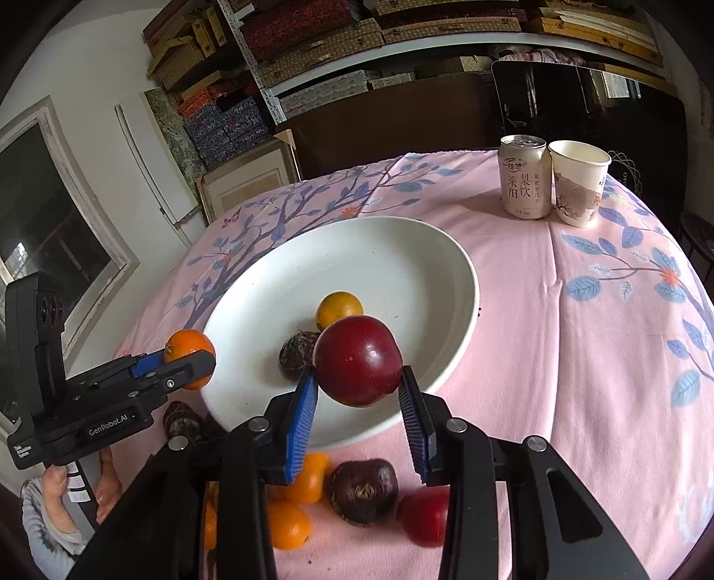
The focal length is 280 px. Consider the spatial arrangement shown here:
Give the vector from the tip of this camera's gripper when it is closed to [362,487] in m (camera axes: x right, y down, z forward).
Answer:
(0.001, 0.066, 0.001)

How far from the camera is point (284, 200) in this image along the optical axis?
0.523 meters

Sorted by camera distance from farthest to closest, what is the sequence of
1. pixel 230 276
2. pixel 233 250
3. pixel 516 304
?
pixel 233 250 > pixel 230 276 > pixel 516 304

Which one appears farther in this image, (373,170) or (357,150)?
(357,150)

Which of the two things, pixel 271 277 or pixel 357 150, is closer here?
pixel 271 277

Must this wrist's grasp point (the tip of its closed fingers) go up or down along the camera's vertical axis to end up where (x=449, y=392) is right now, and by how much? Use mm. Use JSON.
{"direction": "down", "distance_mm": 24}

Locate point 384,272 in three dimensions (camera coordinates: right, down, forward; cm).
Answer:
(2.5, -3.1, 27.1)

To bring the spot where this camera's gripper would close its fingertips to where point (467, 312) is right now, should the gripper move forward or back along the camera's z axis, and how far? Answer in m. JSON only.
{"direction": "forward", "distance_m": 0.045}

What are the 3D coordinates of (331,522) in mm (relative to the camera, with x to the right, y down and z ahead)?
(-17, 139, 134)

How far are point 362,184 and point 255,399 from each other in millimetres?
380

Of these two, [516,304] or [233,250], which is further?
[233,250]

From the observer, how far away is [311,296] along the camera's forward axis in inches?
11.08

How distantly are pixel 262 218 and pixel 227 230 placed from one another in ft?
0.364

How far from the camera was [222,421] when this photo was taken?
6.55 inches

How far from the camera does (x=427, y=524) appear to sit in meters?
0.097

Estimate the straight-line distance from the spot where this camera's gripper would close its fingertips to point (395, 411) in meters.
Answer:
0.033

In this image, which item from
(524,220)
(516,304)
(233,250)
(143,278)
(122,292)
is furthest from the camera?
(143,278)

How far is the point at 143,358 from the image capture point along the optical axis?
166 millimetres

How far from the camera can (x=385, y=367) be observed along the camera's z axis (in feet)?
0.343

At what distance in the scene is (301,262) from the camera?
315mm

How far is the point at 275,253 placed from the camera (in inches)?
12.45

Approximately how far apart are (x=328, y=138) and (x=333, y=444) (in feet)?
3.831

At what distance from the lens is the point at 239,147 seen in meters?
1.181

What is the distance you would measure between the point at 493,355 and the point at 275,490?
6.88 inches

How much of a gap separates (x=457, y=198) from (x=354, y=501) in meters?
0.356

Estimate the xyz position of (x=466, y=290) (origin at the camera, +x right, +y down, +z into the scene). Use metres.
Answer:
(0.078, -0.010, 0.190)

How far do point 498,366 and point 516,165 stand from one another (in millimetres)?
208
